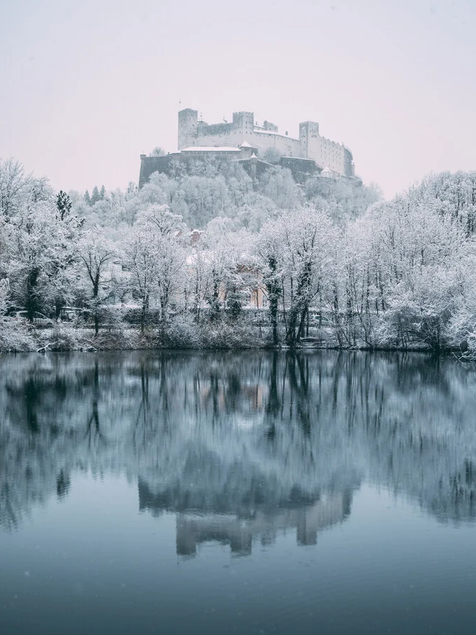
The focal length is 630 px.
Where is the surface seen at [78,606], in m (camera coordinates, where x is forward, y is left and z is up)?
(5.66, 1.42, -2.58)

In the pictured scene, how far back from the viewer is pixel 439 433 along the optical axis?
13.4 meters

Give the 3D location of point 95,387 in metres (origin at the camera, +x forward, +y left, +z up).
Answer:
(19.87, 4.46, -2.19)

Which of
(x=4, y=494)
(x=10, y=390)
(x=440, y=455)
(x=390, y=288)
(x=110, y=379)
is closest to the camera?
(x=4, y=494)

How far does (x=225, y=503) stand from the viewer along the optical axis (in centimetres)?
847

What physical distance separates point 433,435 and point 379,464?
294 centimetres

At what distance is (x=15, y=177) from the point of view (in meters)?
42.2

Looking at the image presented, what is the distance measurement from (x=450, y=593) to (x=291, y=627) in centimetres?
170

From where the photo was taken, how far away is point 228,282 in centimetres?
4132

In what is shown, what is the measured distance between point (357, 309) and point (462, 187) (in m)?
22.5

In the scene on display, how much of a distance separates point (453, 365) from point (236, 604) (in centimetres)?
2621

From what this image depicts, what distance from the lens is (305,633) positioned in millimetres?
5238

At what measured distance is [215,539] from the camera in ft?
23.6

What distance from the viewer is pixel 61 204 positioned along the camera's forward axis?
1847 inches

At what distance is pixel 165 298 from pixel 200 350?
4642mm

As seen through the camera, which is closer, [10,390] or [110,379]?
[10,390]

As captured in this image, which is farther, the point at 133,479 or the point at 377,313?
the point at 377,313

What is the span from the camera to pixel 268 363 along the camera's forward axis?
29776 millimetres

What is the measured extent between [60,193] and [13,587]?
44.6 metres

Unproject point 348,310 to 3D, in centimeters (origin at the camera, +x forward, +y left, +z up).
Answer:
(3999, -699, 46)

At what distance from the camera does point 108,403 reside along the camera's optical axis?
16583mm

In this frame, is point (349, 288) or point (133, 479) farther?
point (349, 288)

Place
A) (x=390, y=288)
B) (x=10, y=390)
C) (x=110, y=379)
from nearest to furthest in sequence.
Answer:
(x=10, y=390)
(x=110, y=379)
(x=390, y=288)
